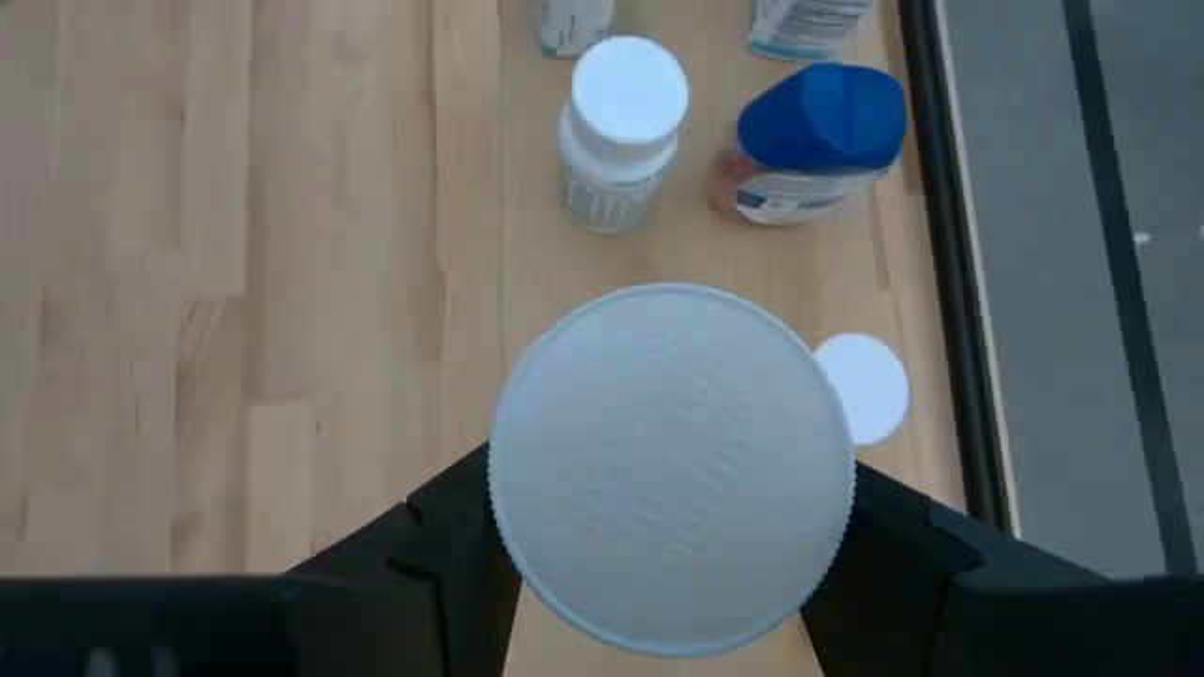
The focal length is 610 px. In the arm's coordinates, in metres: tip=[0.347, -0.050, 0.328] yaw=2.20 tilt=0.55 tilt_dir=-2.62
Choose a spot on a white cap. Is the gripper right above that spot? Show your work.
White cap: pixel (670, 452)
Spot straight below the gripper: (655, 446)
Gap right in the picture ≈ -0.004 m
Gap up in the picture ≈ -0.001 m
Picture right, in the arm's axes = (cos(yaw), sin(yaw)) = (cos(2.20), sin(2.20)) = (-0.589, 0.808)
Picture up, in the arm's axes = (-sin(yaw), cos(yaw)) = (-0.808, -0.589)
Move = gap right · picture right + gap up · picture up = -0.004 · (-0.589, 0.808) + (-0.001) · (-0.808, -0.589) = (0.003, -0.003) m
New position = tip + move = (0.347, -0.050) + (0.003, -0.003) = (0.350, -0.053) m
Length of the move = √(0.003² + (-0.003)²) = 0.004 m
Lined up (within 0.02 m)? 0.004 < 0.02, so yes
